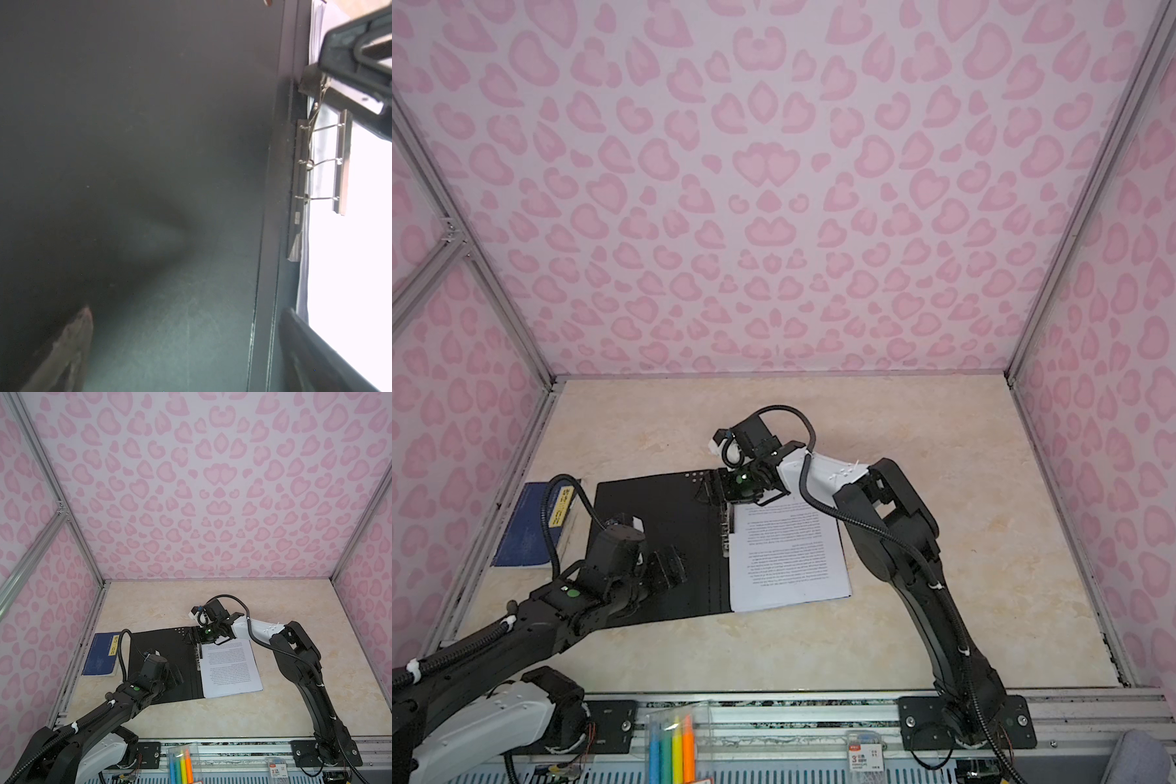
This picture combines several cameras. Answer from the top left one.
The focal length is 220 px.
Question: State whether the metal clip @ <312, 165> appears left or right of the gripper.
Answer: right

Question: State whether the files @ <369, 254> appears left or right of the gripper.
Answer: right

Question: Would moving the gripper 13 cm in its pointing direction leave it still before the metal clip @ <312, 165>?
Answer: no

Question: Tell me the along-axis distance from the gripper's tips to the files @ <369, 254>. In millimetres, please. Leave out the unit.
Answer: 96

